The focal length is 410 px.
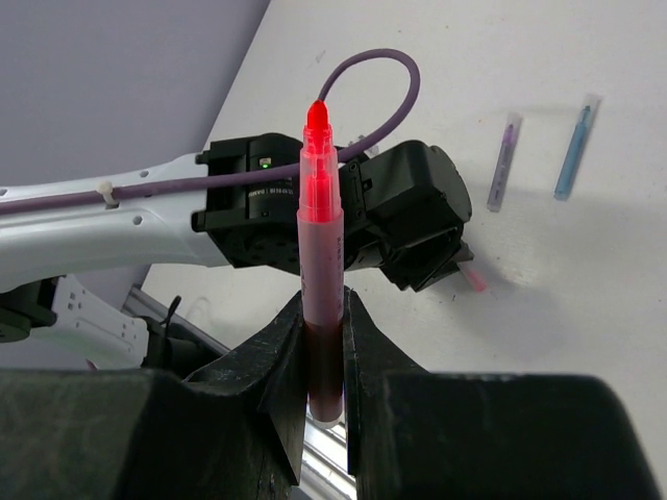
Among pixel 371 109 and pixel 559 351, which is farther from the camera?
pixel 371 109

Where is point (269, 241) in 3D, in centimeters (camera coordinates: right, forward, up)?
(-4.2, 23.8, 0.4)

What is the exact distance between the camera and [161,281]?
806 millimetres

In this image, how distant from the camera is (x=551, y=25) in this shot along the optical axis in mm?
487

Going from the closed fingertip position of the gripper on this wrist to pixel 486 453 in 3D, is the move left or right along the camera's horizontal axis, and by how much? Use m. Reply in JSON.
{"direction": "right", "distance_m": 0.016}

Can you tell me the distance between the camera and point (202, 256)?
9.89 inches

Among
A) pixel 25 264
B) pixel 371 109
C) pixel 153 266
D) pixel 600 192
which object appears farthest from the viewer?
pixel 153 266

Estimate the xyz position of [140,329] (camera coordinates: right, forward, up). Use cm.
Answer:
(-25.6, 51.7, -10.3)

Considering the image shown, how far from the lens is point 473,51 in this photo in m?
0.541

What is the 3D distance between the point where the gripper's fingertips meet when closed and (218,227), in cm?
10.8

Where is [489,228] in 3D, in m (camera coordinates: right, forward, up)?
(0.163, 0.454, 0.022)

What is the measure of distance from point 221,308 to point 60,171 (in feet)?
1.233

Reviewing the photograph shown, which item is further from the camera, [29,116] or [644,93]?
[29,116]

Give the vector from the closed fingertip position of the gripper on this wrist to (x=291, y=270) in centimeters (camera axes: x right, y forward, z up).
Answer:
(-2.8, 12.1, 0.4)

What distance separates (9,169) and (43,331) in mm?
457

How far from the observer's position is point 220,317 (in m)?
0.670

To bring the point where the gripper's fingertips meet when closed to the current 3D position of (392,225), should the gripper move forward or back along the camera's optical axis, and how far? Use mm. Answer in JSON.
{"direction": "forward", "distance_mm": 114}

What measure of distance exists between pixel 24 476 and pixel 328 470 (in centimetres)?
50.3

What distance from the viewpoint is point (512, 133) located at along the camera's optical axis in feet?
1.547

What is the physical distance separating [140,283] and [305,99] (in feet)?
1.671

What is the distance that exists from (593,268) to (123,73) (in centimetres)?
81.4

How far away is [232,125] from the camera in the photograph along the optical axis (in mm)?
831

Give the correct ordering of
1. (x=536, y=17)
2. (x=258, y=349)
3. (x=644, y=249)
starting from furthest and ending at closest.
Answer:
(x=536, y=17)
(x=644, y=249)
(x=258, y=349)

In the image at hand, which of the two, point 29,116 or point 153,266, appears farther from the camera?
point 153,266

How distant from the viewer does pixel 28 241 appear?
0.246 metres

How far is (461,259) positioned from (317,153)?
340mm

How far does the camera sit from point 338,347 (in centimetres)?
11.4
